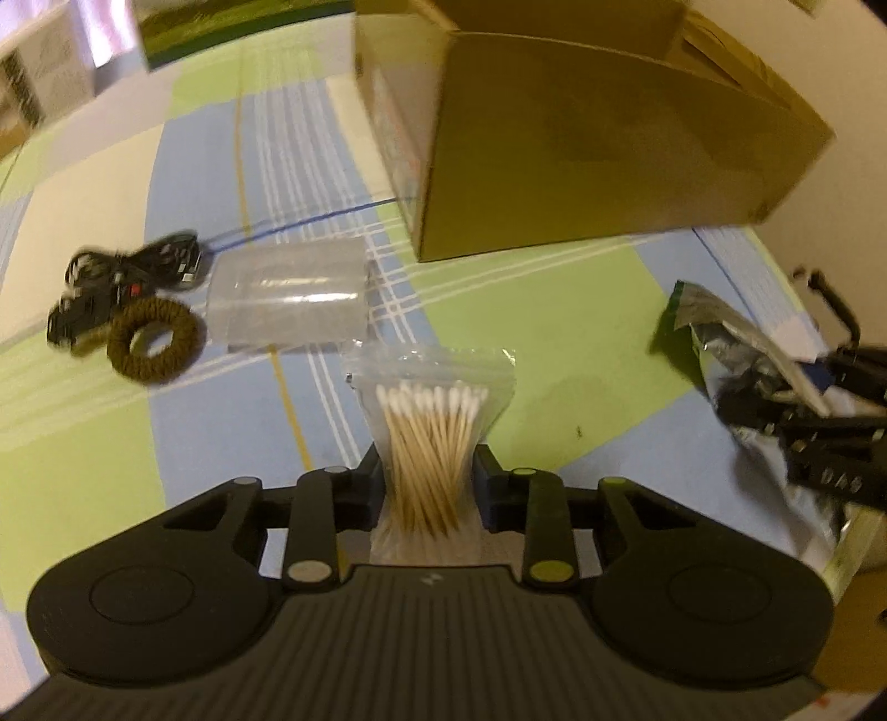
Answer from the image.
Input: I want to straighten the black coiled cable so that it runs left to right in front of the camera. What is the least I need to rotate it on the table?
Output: Approx. 9°
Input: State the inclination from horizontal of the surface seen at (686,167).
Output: Approx. 88°
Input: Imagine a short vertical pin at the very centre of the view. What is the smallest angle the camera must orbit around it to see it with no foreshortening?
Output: Approx. 65°
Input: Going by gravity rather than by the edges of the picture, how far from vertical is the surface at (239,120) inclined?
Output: Approx. 90°
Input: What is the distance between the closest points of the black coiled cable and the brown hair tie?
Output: Approx. 0.7 inches
